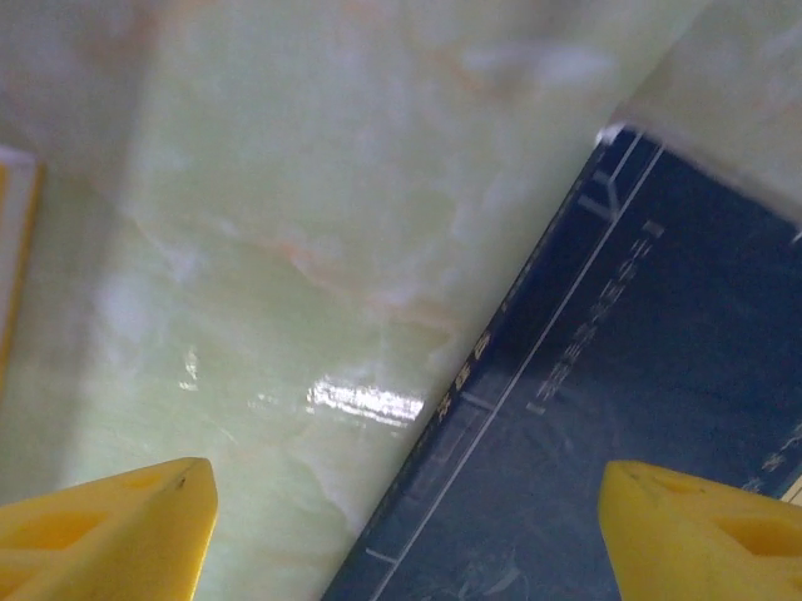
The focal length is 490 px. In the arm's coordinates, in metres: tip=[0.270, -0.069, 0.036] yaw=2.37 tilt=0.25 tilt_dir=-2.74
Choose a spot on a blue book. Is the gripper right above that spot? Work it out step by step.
Blue book: at (642, 341)
Spot straight below the gripper: (397, 395)
Offset right in the picture ~ 0.054 m
Offset up in the picture ~ 0.016 m
Picture right, in the arm's axes = (cos(yaw), sin(yaw)) = (cos(2.37), sin(2.37)) = (-0.717, 0.697)
Picture up, in the arm's axes = (-sin(yaw), cos(yaw)) = (-0.697, -0.717)
Move = offset right * picture right + offset up * picture up = 0.054 * (-0.717, 0.697) + 0.016 * (-0.697, -0.717) = (-0.050, 0.026) m
Target = tip + move = (0.270, -0.069) + (-0.050, 0.026) = (0.220, -0.043) m
Length of the move = sqrt((-0.050)**2 + 0.026**2) = 0.056 m
Lined up (within 0.02 m)? 0.056 >= 0.02, so no
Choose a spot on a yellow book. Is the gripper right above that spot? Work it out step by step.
Yellow book: at (20, 169)
Spot straight below the gripper: (397, 395)
Offset right in the picture ~ -0.073 m
Offset up in the picture ~ 0.052 m
Picture right, in the arm's axes = (cos(yaw), sin(yaw)) = (cos(2.37), sin(2.37)) = (-0.717, 0.697)
Picture up, in the arm's axes = (-sin(yaw), cos(yaw)) = (-0.697, -0.717)
Move = offset right * picture right + offset up * picture up = -0.073 * (-0.717, 0.697) + 0.052 * (-0.697, -0.717) = (0.016, -0.088) m
Target = tip + move = (0.270, -0.069) + (0.016, -0.088) = (0.286, -0.157) m
Length of the move = sqrt(0.016**2 + (-0.088)**2) = 0.089 m
Lined up (within 0.02 m)? 0.089 >= 0.02, so no
